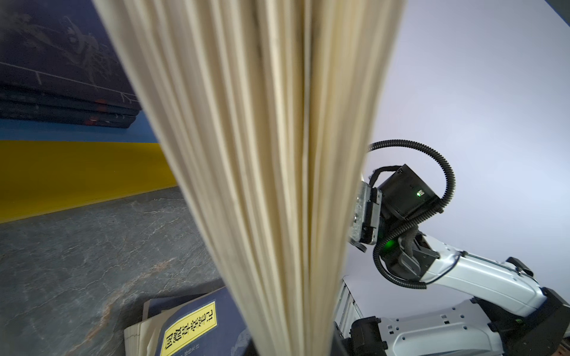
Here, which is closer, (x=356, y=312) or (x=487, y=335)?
(x=487, y=335)

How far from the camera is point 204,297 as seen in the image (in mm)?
290

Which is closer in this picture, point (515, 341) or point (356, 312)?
point (515, 341)

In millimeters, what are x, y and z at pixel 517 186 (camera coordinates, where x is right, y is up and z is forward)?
(692, -32, 604)

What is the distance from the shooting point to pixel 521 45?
1.944 feet

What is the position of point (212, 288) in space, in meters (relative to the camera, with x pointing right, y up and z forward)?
(-0.132, -0.182, 0.346)

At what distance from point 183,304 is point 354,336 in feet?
1.235

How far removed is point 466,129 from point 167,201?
857mm

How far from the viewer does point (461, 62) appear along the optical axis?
2.103 feet

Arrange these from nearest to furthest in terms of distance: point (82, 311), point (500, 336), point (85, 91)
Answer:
point (85, 91) < point (82, 311) < point (500, 336)

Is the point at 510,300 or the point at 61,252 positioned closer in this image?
the point at 61,252

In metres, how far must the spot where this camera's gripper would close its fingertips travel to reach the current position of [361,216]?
0.164

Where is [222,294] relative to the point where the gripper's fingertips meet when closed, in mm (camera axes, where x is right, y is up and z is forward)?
(-105, -127, 226)

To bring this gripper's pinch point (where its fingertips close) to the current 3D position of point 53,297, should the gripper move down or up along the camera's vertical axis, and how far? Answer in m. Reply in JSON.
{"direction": "down", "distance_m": 0.066}

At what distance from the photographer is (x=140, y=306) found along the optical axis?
0.845 feet

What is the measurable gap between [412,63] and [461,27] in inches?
6.28

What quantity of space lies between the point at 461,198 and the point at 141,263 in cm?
85.4

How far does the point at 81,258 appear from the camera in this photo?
237mm

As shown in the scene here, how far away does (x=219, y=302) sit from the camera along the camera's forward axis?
0.309 m

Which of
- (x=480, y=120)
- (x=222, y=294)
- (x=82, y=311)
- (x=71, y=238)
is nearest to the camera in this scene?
(x=82, y=311)

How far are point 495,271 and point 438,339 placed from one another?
164mm

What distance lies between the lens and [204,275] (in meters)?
0.346

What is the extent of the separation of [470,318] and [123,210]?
618 millimetres

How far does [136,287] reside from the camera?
0.868ft

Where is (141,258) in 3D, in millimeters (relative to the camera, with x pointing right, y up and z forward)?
(-210, -111, 286)

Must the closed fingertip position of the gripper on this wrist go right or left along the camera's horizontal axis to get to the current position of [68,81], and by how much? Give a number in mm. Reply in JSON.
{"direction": "left", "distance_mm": 149}

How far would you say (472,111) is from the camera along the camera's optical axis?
0.635 m
